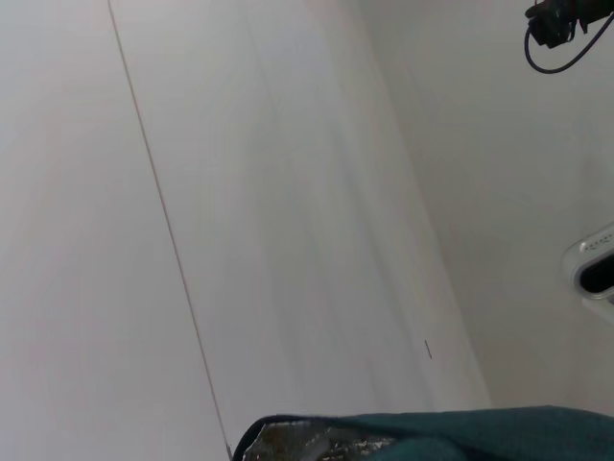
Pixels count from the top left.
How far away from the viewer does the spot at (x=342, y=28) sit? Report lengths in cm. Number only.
147.2
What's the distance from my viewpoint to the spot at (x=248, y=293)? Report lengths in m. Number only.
0.751
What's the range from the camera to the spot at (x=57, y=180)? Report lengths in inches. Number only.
21.5
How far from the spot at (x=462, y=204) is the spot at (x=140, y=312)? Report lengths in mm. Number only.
1169
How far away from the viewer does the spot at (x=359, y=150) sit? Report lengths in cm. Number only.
129.5
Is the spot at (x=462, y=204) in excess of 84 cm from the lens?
Yes
